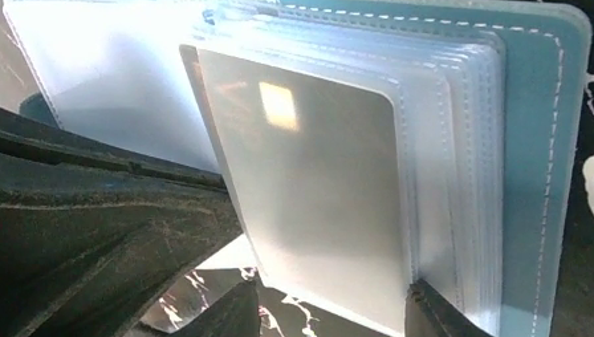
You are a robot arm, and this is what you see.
Input: Tell me how far into the scene the silver-grey card @ x=318, y=186 sits, measured from the camera. Tell me briefly.
Output: The depth of the silver-grey card @ x=318, y=186 is 136 millimetres.
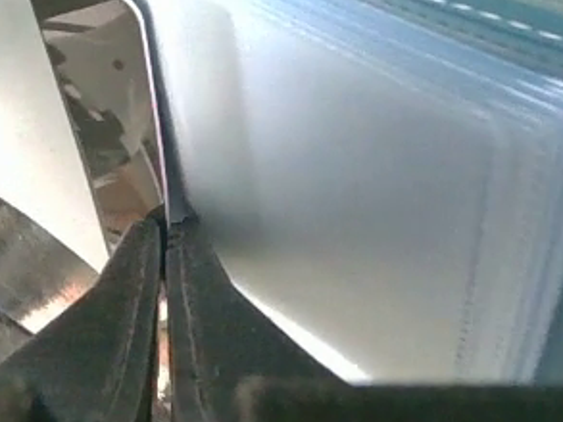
Input: Tell me how far into the scene point x=310, y=206 sits, measured from the camera. Tell me briefly.
Output: The depth of point x=310, y=206 is 115 millimetres.
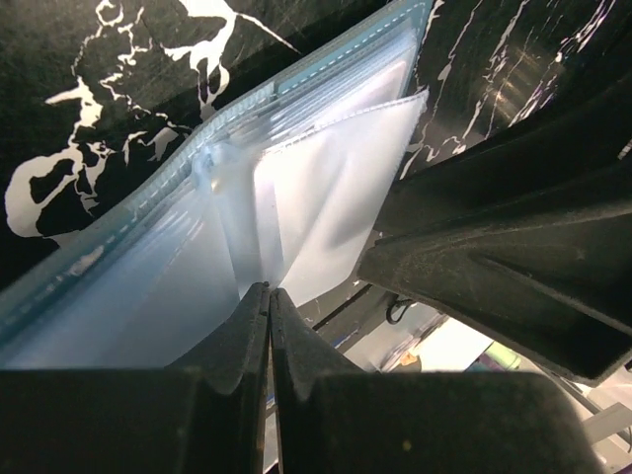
Input: Tell me how far into the scene the sleeves @ x=160, y=268 sits, measured from the camera. Tell me briefly.
Output: The depth of the sleeves @ x=160, y=268 is 113 millimetres.
